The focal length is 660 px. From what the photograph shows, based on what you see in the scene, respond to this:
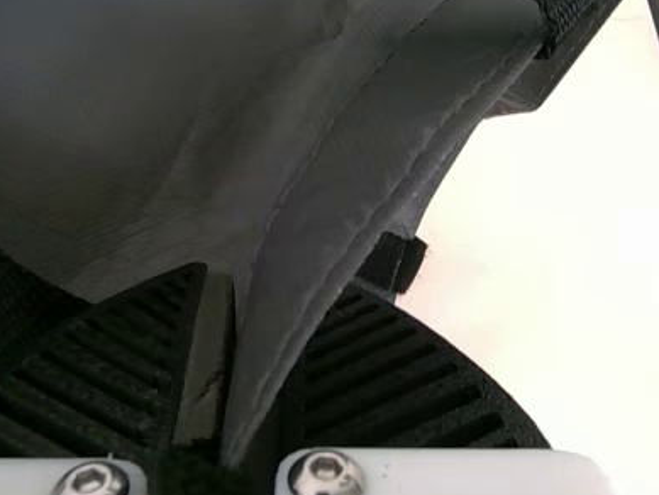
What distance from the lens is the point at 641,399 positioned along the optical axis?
426 millimetres

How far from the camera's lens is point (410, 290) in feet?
1.21

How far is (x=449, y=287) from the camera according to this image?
38.0cm

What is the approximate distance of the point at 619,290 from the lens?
17.09 inches

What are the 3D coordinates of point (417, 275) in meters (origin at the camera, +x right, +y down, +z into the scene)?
(0.048, 0.015, 0.370)

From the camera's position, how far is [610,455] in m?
0.41

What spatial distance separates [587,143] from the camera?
445mm

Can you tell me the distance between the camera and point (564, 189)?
429 mm

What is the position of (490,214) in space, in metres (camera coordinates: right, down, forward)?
(0.096, -0.020, 0.400)

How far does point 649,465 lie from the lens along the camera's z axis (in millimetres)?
420

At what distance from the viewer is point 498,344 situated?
1.271 ft
